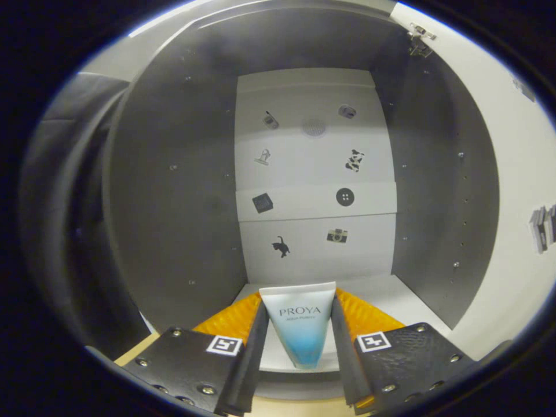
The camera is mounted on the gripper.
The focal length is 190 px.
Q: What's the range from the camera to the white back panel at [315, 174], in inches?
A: Close to 4.7 in.
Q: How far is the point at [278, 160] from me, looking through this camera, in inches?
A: Its depth is about 4.8 in.
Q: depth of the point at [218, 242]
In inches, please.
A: It's roughly 3.9 in from the lens.
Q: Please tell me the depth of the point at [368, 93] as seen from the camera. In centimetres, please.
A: Around 11.0 cm.
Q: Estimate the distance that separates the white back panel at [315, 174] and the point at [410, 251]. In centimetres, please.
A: Close to 8.3 cm.
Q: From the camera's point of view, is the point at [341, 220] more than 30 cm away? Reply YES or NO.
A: NO.
